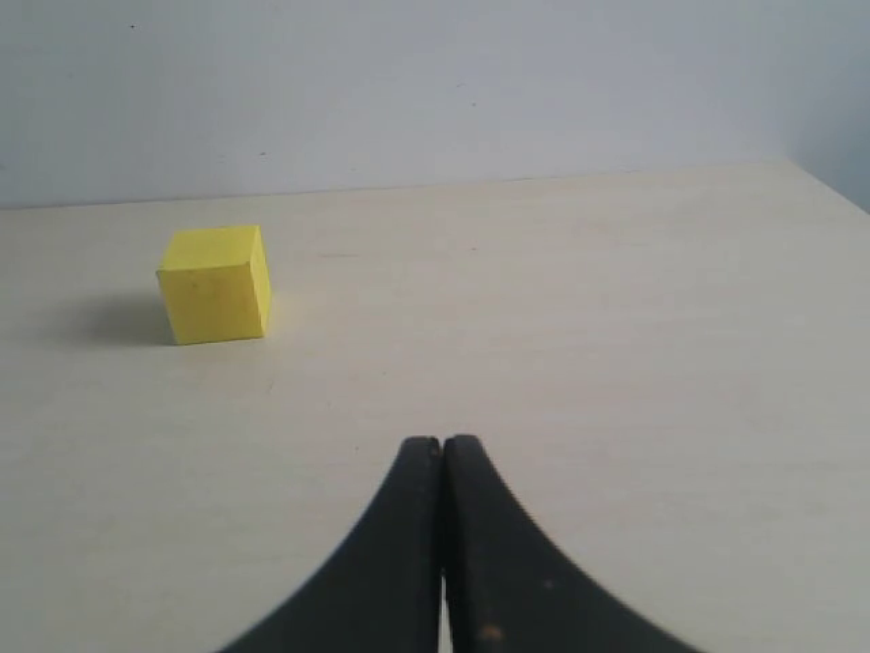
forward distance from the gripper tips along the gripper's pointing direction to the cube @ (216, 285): 29.7cm.
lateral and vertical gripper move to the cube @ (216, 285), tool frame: 13.3cm left / 6.4cm down.
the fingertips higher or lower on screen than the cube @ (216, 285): Lower.
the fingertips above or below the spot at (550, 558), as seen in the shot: Above.
